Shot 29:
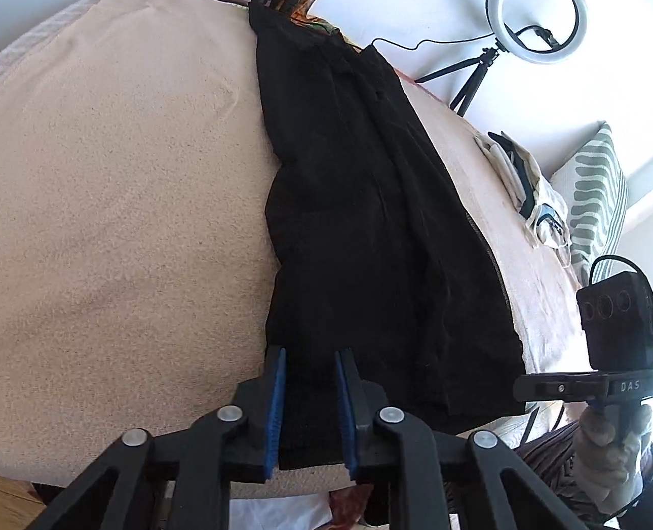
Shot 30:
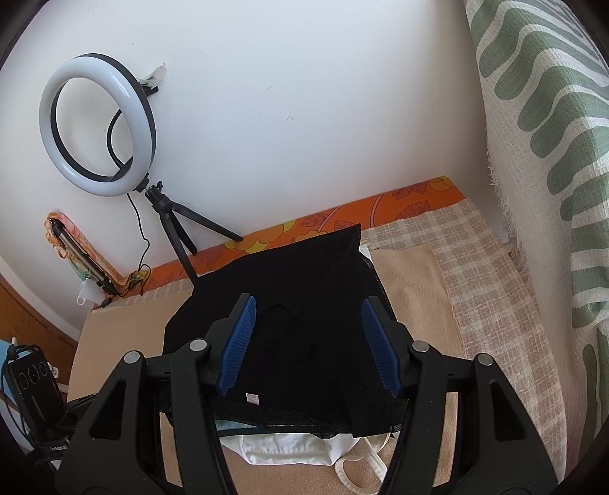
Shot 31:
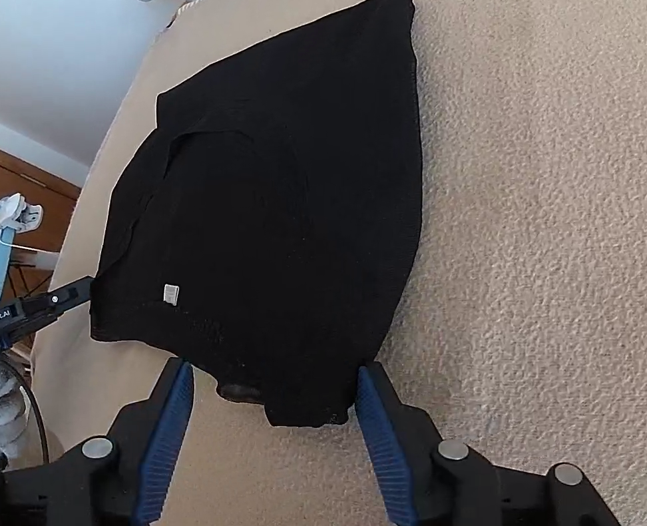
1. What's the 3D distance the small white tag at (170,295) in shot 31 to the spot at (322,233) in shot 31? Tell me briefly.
~93 mm
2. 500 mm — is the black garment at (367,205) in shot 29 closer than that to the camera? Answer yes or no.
yes
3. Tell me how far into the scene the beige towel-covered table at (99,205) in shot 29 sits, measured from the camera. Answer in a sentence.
It's about 115 mm away.
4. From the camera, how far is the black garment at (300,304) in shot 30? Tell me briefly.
Around 204 mm.
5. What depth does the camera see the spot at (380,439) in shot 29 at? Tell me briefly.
Somewhere near 70 mm.
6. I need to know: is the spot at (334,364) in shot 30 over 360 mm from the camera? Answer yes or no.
no
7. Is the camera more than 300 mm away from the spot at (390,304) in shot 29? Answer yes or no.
no
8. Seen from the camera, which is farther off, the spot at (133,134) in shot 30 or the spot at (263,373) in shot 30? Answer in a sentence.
My answer is the spot at (133,134) in shot 30.
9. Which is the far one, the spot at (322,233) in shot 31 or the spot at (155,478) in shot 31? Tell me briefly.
Looks like the spot at (322,233) in shot 31.
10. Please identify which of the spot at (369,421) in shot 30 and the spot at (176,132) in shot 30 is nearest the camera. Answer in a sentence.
It's the spot at (369,421) in shot 30.
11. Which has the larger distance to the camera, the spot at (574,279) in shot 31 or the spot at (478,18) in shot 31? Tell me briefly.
The spot at (478,18) in shot 31, I'd say.
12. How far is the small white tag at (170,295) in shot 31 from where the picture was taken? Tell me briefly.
Somewhere near 197 mm.
